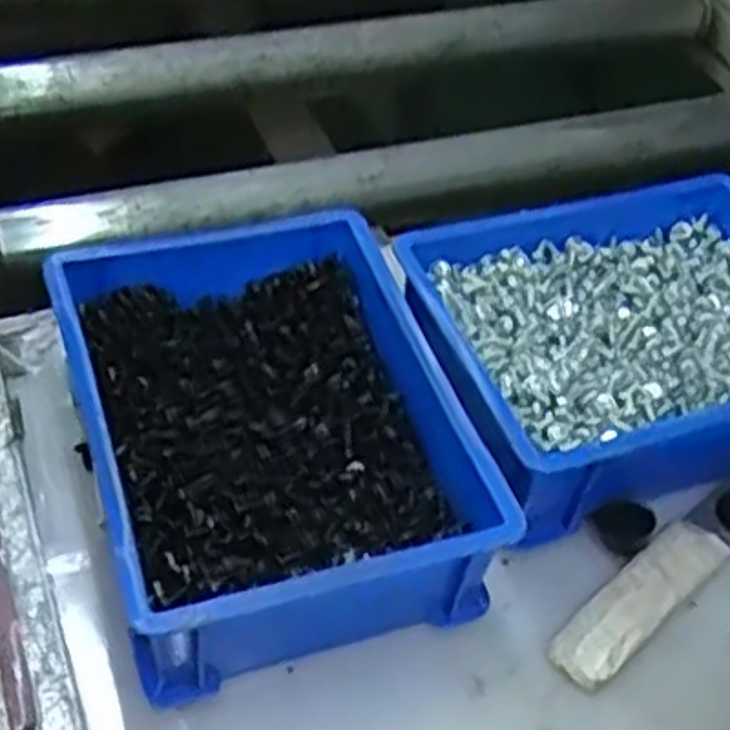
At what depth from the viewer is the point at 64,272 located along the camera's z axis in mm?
474

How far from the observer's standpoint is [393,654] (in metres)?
0.415

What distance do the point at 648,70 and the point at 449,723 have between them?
62.7 centimetres

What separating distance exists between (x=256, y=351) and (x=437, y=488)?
11.3 cm

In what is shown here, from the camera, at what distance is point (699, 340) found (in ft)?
1.642

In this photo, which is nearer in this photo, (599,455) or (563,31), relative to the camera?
(599,455)

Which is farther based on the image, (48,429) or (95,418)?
(48,429)

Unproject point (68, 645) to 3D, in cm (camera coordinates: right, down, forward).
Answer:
(-11.5, 10.9, 40.4)

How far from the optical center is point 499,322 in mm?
487

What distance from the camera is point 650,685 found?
0.414 meters

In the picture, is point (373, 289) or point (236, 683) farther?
point (373, 289)

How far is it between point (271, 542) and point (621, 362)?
18.0 centimetres

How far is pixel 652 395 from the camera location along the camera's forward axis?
0.456 meters

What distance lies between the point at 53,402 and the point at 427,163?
0.302 m

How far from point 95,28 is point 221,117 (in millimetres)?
142

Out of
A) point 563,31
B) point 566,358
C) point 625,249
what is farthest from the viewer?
point 563,31

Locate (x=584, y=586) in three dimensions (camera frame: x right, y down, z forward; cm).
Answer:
(9.4, 9.5, 44.2)

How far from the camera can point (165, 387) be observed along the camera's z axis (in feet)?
1.505

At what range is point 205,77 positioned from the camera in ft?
2.519

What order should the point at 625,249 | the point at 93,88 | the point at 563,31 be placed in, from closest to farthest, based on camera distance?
the point at 625,249 < the point at 93,88 < the point at 563,31

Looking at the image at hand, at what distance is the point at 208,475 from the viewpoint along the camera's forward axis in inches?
16.95

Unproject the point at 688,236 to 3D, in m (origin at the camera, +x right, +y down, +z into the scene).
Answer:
(0.168, -0.067, 0.543)

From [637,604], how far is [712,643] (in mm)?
34
